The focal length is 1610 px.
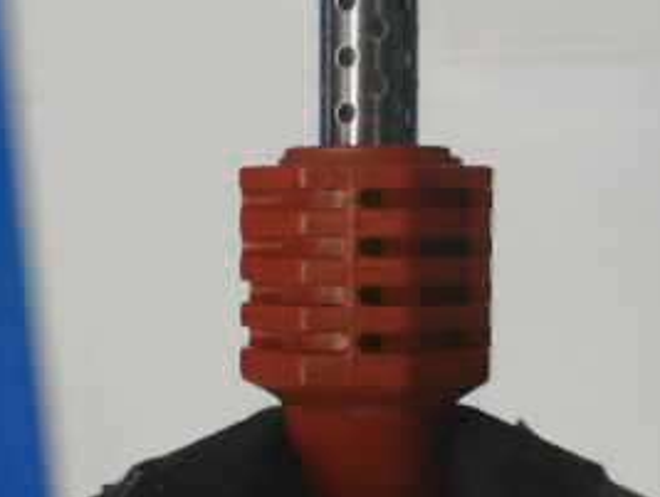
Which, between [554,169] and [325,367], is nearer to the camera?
[325,367]

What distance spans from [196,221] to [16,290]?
0.039 meters

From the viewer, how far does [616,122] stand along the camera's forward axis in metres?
0.335

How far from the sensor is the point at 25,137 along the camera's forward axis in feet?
1.069

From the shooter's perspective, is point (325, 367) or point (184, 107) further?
point (184, 107)

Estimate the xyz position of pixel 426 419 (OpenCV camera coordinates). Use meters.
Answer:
(0.009, 0.016, 0.151)

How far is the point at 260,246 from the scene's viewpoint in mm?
157

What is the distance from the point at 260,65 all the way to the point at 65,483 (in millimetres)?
94

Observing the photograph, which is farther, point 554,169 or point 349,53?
point 554,169

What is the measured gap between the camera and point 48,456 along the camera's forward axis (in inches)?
12.98

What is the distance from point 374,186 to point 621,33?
7.70 inches

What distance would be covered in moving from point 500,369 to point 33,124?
108mm

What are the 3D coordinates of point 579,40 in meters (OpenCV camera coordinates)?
(0.051, -0.043, 0.333)

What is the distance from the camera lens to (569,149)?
0.334m

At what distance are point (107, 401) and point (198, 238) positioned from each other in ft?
0.126

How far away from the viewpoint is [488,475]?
4.78 inches

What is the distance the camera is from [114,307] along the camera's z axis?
0.328 meters

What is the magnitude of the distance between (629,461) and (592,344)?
0.026 metres

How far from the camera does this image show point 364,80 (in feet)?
0.513

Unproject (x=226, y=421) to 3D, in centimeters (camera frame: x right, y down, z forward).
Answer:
(-2.1, 3.6, 33.1)

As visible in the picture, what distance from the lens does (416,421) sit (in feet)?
0.495
